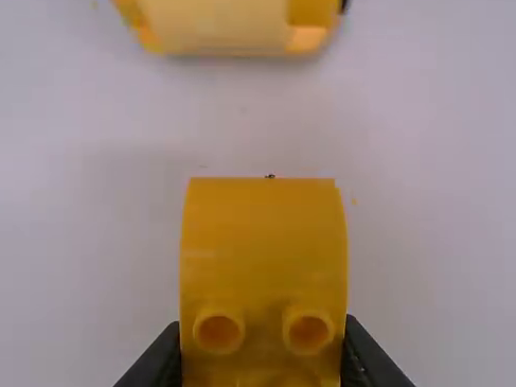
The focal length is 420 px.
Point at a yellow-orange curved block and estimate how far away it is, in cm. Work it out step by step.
Position in the image: (263, 261)
Endpoints: (180, 310), (345, 310)
Size in pixels = 345 - 180 = 165 px
Actual size ≈ 3.1 cm
Distance from the camera = focal length * actual size / size in pixels = 420 * 3.1 / 165 = 7.9 cm
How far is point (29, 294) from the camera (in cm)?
14.3
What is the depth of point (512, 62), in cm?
11.7
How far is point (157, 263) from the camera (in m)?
0.137
